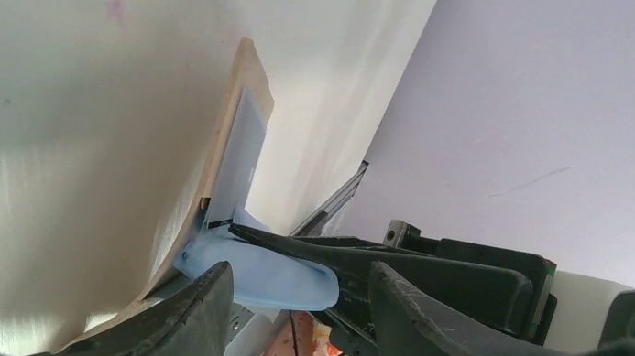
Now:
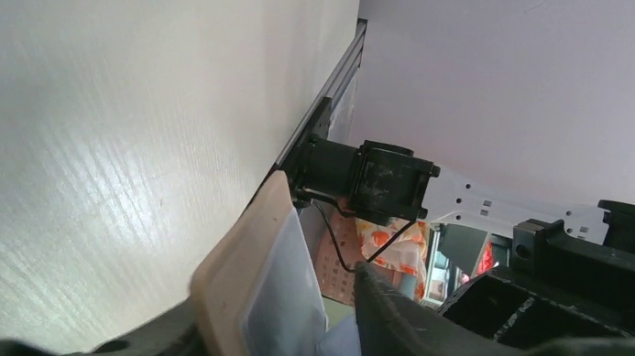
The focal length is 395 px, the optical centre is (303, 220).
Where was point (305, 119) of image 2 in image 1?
[304, 223]
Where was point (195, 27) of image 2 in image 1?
[273, 136]
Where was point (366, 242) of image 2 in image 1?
[319, 349]
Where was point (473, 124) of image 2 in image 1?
hidden
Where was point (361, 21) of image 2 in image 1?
[364, 163]
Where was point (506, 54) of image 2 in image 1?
[469, 223]
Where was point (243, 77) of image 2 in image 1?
[282, 177]
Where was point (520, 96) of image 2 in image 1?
hidden
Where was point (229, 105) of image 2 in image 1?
[267, 193]
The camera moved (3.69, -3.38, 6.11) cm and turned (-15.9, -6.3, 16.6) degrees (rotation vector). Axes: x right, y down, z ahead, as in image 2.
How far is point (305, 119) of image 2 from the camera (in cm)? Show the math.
Same point in image 1: (304, 223)
Lens distortion: small
Without the rotation = (304, 223) rotated by (15.9, 6.3, -16.6) degrees = (333, 105)
Shift in x = 333 - 305 = 28 px
Pixels from centre = 333 - 303 = 30 px
Depth = (focal length * move right - pixels from centre * move ahead) / shift = (395 * 3.69 - 30 * 6.11) / 28 = (1457.55 - 183.3) / 28 = 1274.25 / 28 = 45.5 cm
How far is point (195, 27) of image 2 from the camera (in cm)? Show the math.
Same point in image 1: (273, 136)
Lens distortion: small
Without the rotation = (273, 136) rotated by (15.9, 6.3, -16.6) degrees = (273, 21)
Shift in x = 273 - 195 = 78 px
Pixels from centre = 273 - 303 = -30 px
Depth = (focal length * move right - pixels from centre * move ahead) / shift = (395 * 3.69 - (-30) * 6.11) / 78 = (1457.55 - (-183.3)) / 78 = 1640.85 / 78 = 21.0 cm
